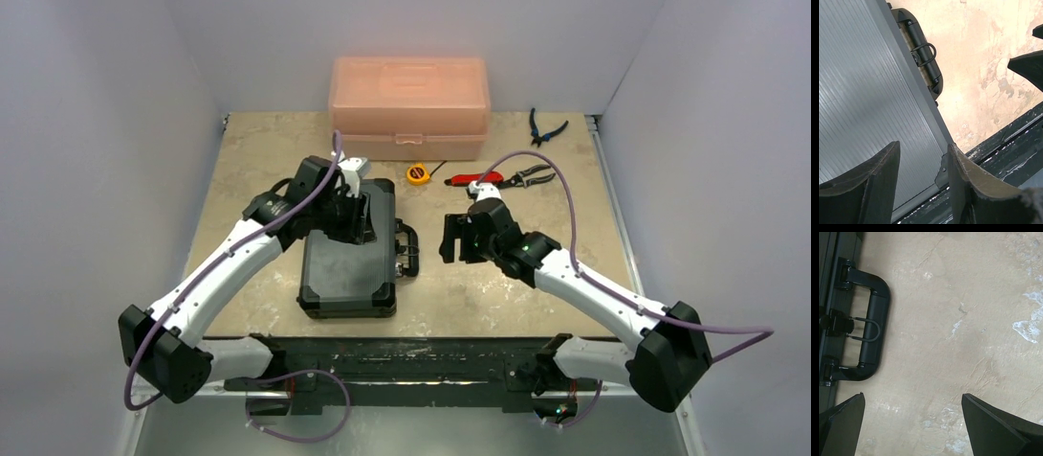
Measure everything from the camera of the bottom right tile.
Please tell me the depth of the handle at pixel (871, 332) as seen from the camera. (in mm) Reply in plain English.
The distance from the camera to the handle at pixel (871, 332) is 256 mm.

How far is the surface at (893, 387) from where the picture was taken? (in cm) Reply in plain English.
Seen from the camera, the surface at (893, 387) lies at a depth of 27.3 cm.

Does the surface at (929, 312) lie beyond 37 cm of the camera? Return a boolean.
false

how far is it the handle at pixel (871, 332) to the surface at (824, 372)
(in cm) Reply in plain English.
distance from the handle at pixel (871, 332) to the surface at (824, 372) is roughly 7.5 cm

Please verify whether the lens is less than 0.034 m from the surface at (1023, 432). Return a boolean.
false

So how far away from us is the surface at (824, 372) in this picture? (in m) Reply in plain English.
The surface at (824, 372) appears at a camera distance of 0.237 m.

